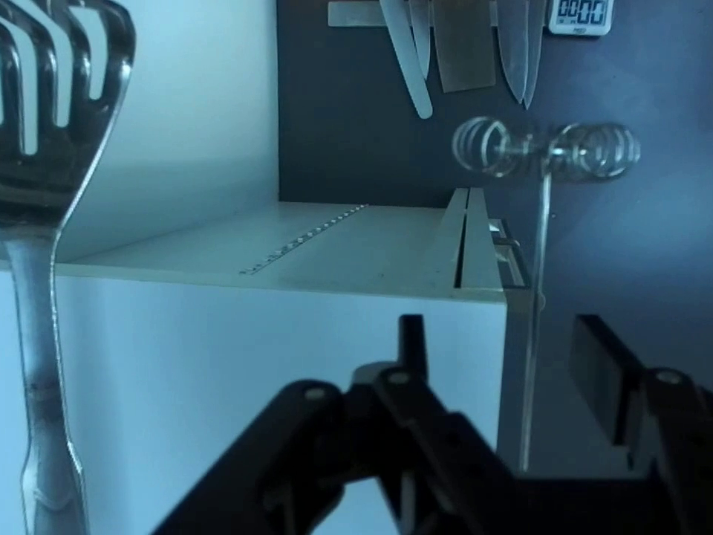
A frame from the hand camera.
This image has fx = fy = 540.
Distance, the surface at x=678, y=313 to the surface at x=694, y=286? About 0.047 m, straight-line.
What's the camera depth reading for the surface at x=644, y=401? Approximately 0.121 m.
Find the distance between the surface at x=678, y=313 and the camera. About 0.816 m.
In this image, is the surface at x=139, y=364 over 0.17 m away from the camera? yes
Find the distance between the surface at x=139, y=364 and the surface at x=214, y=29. Looks like 0.491 m.
